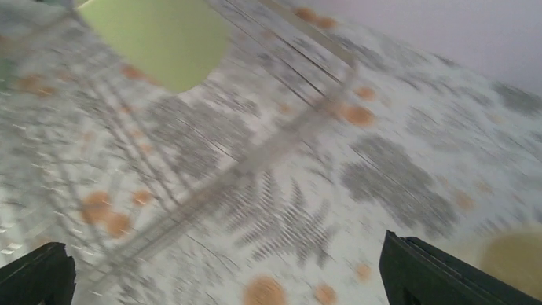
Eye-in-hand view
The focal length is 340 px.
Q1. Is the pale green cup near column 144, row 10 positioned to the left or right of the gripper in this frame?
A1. The answer is left.

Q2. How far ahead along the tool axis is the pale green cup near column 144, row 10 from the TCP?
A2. Around 18.6cm to go.

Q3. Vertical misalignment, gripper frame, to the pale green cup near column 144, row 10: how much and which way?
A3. It's 5.2cm up.

